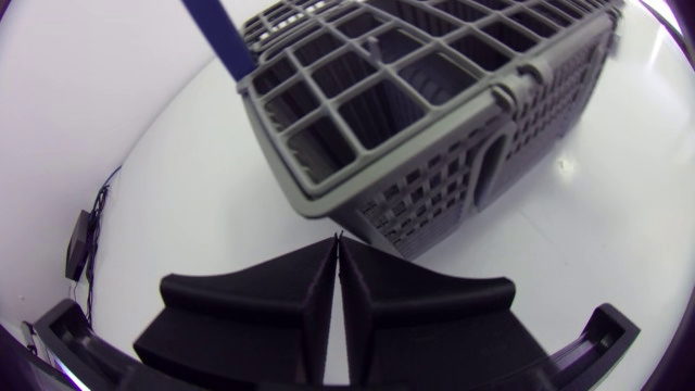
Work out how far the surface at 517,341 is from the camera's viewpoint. Approx. 0.028 m.
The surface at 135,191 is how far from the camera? Approx. 0.360 m.
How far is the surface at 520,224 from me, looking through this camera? Approx. 0.125 m.
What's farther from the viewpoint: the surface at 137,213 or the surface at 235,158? The surface at 137,213.
